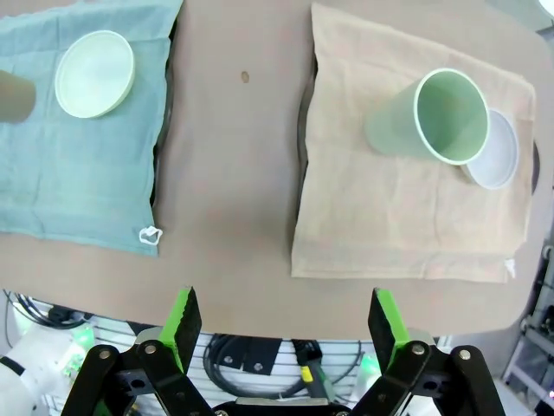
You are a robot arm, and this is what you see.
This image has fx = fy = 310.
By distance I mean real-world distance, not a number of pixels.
The spot at pixel <347, 100> to the spot at pixel <485, 204>, how far?
About 27.4 centimetres.
What's the distance to the spot at pixel <347, 100> from the camera position?
About 38.4 centimetres.
The spot at pixel <485, 204> is how far from the camera?
About 42.4 centimetres.
